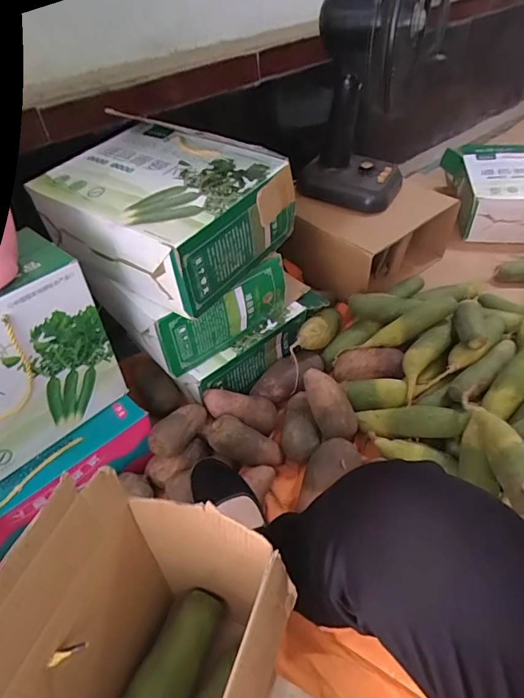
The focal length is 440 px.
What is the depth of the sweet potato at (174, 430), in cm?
75.6
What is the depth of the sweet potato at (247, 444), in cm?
77.3
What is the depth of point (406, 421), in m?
0.76
